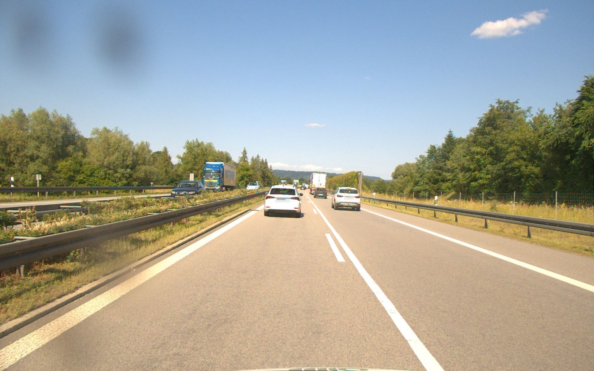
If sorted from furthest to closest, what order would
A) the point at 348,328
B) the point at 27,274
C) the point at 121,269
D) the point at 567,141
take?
the point at 567,141
the point at 121,269
the point at 27,274
the point at 348,328

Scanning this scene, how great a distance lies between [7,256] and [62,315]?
41.8 inches

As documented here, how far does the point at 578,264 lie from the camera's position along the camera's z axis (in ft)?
34.8

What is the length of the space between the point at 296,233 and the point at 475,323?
10210 millimetres

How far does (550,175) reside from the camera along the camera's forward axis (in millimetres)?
66114

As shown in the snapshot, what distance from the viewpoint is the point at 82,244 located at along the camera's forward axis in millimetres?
7952

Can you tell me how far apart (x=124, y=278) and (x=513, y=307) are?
5.68m

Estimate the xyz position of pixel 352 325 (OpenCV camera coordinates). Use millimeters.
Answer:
(551, 1485, 5447)

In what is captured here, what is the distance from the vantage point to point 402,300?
666cm

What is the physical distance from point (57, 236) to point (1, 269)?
4.30 ft

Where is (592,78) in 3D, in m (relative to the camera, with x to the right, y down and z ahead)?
(33.10, -11.35, 56.88)

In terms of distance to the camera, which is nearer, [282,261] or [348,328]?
[348,328]

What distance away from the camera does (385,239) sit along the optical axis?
47.7ft

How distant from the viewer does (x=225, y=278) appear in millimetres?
8083

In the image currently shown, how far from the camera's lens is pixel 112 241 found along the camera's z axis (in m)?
10.5

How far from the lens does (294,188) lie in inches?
860

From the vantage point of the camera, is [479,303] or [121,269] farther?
[121,269]

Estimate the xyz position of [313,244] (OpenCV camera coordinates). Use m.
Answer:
(0.31, 1.53, 12.86)

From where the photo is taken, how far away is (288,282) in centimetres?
781

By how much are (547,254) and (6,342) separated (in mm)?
11629

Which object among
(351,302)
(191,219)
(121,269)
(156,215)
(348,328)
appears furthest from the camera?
(191,219)

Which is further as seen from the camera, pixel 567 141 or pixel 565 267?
pixel 567 141

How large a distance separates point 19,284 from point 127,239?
14.2 feet
